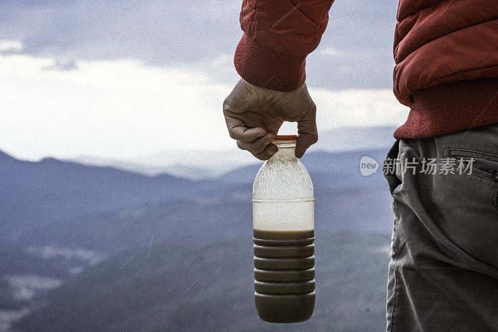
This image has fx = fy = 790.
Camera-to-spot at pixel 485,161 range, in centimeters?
72 cm.
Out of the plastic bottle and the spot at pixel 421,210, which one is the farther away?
The plastic bottle.
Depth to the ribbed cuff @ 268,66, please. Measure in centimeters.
89 cm.
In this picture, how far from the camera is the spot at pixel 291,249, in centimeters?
102 cm.
